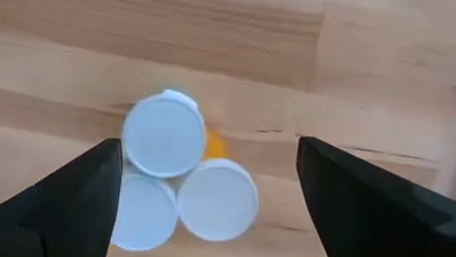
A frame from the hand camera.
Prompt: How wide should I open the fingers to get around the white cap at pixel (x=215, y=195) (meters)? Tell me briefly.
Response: The real width of the white cap at pixel (x=215, y=195) is roughly 0.027 m.

